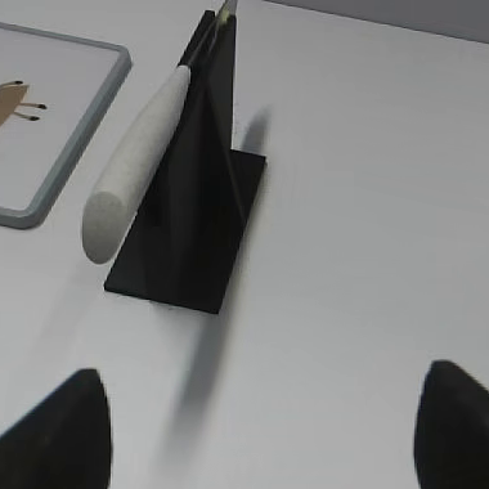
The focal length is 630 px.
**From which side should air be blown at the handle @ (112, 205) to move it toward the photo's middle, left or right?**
left

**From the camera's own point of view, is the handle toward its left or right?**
left

